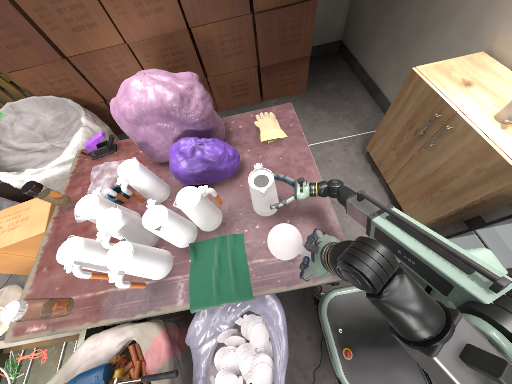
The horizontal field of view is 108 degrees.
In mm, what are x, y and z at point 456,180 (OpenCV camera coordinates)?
(1076, -62, 1008)

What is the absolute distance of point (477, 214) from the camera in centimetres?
127.3

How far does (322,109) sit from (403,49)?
800mm

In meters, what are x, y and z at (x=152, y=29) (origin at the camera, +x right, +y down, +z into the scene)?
(-0.877, -1.376, 1.590)

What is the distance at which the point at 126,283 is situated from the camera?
660 millimetres

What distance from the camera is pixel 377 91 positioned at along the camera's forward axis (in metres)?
2.055

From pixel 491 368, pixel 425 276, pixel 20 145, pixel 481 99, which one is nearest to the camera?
pixel 491 368

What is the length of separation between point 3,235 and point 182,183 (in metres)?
1.251

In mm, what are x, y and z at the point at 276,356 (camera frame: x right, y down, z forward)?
(84, 677, 773)

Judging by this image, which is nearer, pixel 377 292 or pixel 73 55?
pixel 377 292

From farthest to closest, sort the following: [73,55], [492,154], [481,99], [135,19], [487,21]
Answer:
[73,55]
[135,19]
[487,21]
[481,99]
[492,154]

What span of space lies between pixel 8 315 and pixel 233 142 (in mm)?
1152

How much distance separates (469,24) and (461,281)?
1.708 metres

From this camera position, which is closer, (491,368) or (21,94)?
(491,368)

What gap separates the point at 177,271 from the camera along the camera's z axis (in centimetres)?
84.6

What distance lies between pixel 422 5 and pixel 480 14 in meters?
0.483

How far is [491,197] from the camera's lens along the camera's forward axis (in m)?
0.939

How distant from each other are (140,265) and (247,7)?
205.2cm

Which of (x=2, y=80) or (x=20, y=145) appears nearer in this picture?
(x=20, y=145)

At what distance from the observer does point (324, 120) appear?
2092mm

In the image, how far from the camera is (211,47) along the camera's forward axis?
1778 millimetres

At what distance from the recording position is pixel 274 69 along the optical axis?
2.057m

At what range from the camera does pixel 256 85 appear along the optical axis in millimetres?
2165
